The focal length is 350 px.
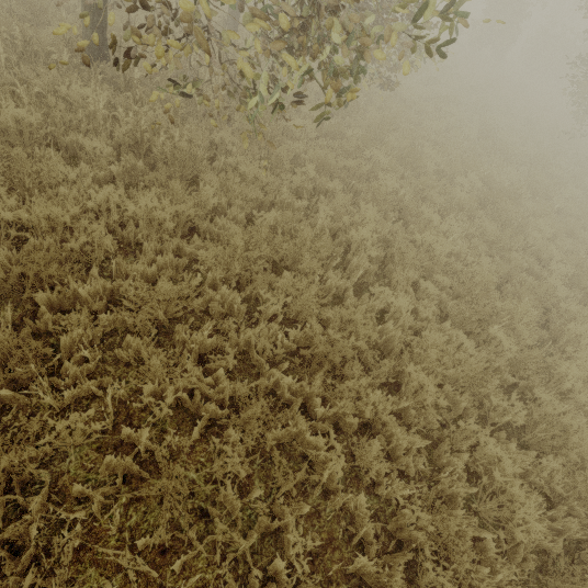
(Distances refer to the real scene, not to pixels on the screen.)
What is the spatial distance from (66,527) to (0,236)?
3276mm

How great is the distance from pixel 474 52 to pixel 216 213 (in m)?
31.8

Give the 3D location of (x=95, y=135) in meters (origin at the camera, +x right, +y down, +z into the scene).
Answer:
(-3.27, -2.62, 5.80)

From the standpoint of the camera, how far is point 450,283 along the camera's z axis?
19.5 ft

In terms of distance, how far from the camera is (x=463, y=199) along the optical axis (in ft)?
25.4

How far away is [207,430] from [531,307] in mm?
5827

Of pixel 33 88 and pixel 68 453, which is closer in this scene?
pixel 68 453

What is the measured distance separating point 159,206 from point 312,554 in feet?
13.4

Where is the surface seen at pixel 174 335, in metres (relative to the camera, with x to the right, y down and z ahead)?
(-1.35, 0.47, 3.99)

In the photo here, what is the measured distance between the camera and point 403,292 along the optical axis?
17.3 ft

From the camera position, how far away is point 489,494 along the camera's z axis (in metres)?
4.01

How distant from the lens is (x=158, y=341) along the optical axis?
394cm

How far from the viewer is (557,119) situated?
19.7 m

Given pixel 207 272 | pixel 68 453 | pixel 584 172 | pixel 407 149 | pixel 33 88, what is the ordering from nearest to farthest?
pixel 68 453 → pixel 207 272 → pixel 33 88 → pixel 407 149 → pixel 584 172

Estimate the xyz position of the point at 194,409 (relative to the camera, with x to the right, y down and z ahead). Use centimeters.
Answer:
(-99, 115, 350)

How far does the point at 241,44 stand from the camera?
1026cm

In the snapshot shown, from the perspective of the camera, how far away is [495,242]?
24.6 feet

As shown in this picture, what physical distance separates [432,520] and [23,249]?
4976mm

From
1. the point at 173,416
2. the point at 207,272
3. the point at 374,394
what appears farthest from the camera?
the point at 207,272

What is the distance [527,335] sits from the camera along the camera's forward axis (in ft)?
18.3

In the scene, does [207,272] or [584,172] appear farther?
[584,172]

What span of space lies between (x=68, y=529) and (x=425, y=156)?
9183 millimetres

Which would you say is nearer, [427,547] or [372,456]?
[427,547]
